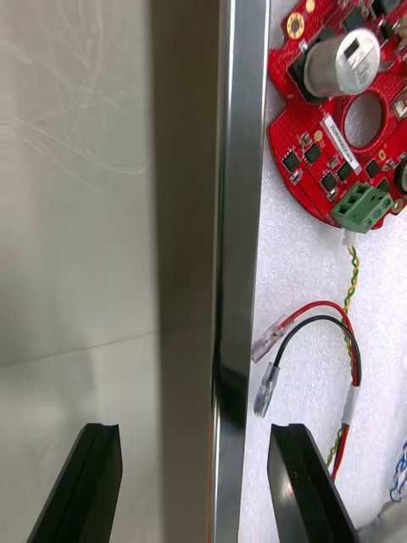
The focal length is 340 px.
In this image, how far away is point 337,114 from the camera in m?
0.129

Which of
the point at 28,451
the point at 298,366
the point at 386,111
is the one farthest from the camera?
the point at 298,366

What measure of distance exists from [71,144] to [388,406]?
0.820 feet

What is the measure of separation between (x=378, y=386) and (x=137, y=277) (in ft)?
0.600

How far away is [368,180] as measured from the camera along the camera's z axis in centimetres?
14.4

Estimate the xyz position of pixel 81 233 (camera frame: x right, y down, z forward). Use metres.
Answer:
(-0.034, -0.011, 0.098)

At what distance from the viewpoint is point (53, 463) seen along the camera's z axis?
0.114 m

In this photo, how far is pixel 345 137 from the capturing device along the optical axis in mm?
134

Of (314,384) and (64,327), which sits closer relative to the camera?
(64,327)

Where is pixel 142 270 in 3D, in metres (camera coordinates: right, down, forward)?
(-0.018, 0.000, 0.111)

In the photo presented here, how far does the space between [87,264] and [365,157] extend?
121mm

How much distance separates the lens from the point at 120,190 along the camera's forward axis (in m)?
0.100

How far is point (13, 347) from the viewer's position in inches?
3.83

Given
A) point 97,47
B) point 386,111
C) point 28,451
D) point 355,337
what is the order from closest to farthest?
point 97,47
point 28,451
point 386,111
point 355,337

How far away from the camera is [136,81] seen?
3.68 inches

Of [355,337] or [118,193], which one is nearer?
[118,193]

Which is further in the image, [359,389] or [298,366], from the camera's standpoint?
[359,389]

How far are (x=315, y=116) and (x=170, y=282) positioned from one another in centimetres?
8.2

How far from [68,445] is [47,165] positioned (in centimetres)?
9.3

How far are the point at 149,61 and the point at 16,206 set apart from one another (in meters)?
0.055

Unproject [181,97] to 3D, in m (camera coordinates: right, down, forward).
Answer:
(-0.005, -0.053, 0.101)

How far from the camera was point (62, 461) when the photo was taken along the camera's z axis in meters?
0.116

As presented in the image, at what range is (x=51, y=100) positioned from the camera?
0.085m
